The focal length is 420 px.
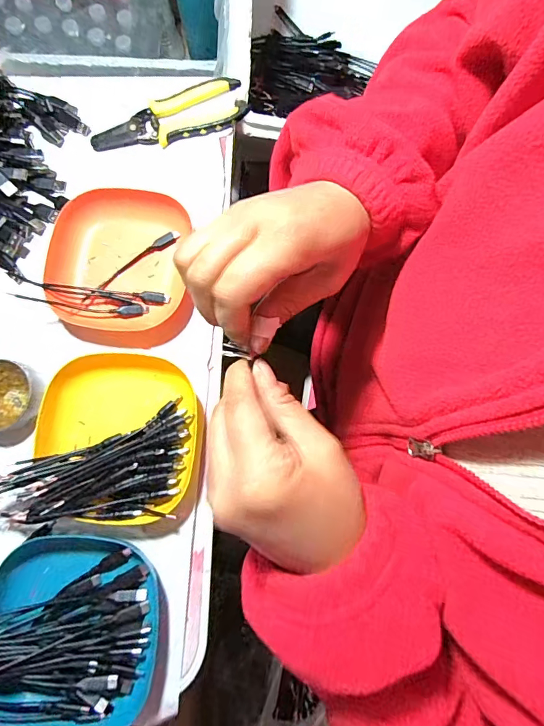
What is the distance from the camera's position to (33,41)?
761 mm

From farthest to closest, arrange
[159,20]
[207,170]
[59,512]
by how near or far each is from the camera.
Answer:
[159,20] > [207,170] > [59,512]

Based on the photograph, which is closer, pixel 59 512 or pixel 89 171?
pixel 59 512

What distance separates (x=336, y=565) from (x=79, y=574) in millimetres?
274

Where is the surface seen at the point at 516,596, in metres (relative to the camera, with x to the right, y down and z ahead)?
(0.111, 0.102, 0.213)

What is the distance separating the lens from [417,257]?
0.871 ft

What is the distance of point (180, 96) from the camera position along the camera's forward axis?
416mm

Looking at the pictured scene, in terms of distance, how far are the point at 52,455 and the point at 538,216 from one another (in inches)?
15.83

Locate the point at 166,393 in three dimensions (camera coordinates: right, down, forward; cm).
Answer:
(-10.4, 2.4, 42.0)

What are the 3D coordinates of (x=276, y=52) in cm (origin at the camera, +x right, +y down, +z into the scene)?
(0.7, -46.5, 56.2)

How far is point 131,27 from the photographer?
2.480ft

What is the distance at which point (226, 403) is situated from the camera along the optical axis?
0.226 metres

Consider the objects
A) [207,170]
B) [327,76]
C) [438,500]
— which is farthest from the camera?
[327,76]

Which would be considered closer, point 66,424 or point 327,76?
point 66,424

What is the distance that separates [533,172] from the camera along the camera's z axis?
0.638 feet

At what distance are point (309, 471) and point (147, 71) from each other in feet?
2.739

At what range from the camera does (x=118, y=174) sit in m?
0.421

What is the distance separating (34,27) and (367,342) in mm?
957

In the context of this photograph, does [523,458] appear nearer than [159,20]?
Yes

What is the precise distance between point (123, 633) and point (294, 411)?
0.904 ft

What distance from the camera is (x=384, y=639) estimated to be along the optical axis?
0.214 m

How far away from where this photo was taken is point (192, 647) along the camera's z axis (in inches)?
15.48

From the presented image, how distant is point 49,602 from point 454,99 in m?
0.498
